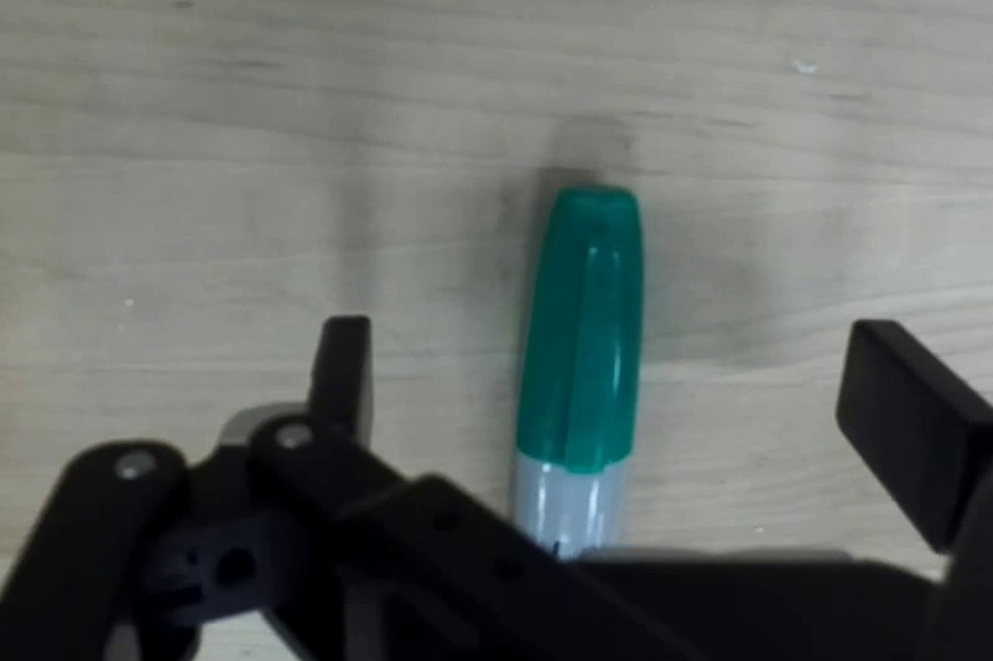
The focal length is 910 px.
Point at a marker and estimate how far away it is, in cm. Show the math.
Pixel: (581, 352)
Edges: (523, 366), (638, 377)
Span in the image = √((638 - 523)² + (377 - 366)²) = 116 px
Actual span ≈ 2.1 cm
Distance = focal length · actual span / span in the image = 910 · 2.1 / 116 = 16.5 cm
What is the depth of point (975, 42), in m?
0.17
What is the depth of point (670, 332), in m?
0.18
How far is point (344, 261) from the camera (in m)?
0.17
